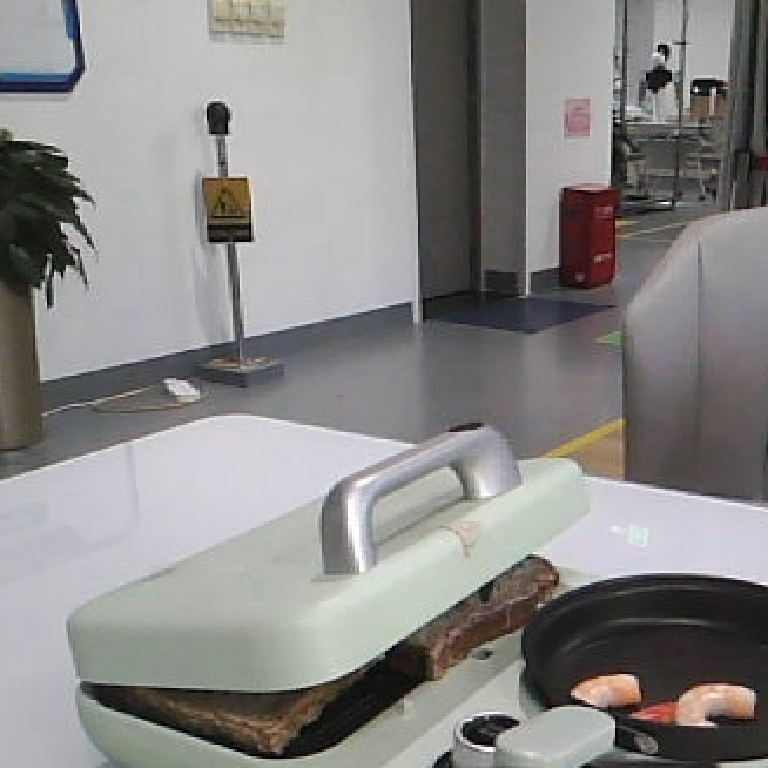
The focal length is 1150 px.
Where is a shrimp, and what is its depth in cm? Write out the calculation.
Location: (717, 698)
Edges: (677, 705), (755, 705)
Apparent span = 755 - 677 = 78 px
Actual span ≈ 3.5 cm
Depth = focal length * actual span / apparent span = 1150 * 3.5 / 78 = 51.6 cm
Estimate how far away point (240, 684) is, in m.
0.477
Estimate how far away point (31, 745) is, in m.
0.616
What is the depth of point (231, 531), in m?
0.912
